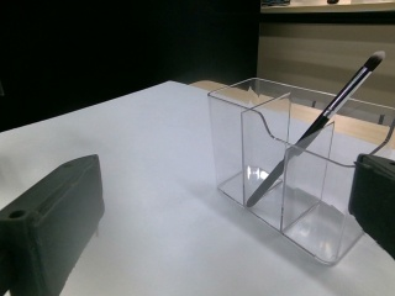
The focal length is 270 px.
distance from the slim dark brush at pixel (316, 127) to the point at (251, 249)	105 mm.
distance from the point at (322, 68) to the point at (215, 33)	606 mm.
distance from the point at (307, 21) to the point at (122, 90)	820 mm.
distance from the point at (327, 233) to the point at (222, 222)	87 mm.
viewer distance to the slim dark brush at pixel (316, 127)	195 mm.
